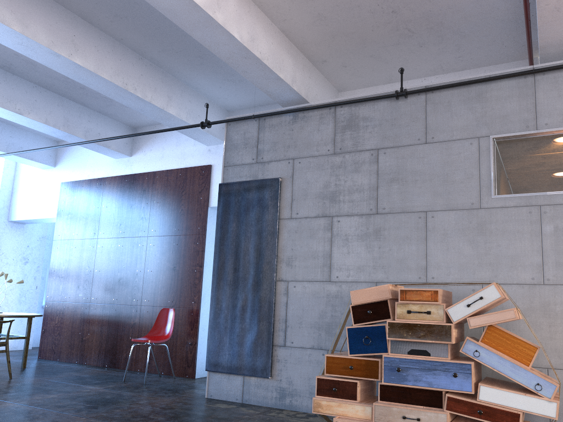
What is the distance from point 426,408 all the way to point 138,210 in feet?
18.9

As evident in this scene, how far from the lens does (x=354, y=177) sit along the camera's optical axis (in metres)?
5.18

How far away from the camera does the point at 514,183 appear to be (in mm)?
4538

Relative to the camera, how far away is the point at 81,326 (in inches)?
319

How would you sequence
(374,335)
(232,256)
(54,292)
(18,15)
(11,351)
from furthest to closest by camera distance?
(11,351) → (54,292) → (232,256) → (18,15) → (374,335)

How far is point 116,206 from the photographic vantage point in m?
8.20

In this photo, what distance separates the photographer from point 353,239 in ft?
16.6

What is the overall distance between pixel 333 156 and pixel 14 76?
14.9 feet

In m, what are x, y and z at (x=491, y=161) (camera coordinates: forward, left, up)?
(4.57, -1.77, 0.57)

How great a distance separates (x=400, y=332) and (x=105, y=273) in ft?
19.0

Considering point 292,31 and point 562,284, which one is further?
point 292,31

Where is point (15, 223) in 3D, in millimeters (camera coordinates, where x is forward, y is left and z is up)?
(9690, 5715, -45)

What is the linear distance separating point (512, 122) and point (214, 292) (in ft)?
12.0

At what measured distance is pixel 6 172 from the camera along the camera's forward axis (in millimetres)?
9578

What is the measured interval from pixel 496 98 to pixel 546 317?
2.08m

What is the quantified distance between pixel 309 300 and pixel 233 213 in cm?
142

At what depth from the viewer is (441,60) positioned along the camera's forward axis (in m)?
5.69

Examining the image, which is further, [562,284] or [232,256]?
[232,256]

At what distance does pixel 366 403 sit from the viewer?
13.2 ft

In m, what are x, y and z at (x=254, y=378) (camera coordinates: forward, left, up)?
(5.30, 0.51, -1.71)

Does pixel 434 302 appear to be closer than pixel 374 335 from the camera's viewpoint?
Yes

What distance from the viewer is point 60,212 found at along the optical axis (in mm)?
8838

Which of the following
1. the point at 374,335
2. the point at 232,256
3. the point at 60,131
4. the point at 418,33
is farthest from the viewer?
the point at 60,131
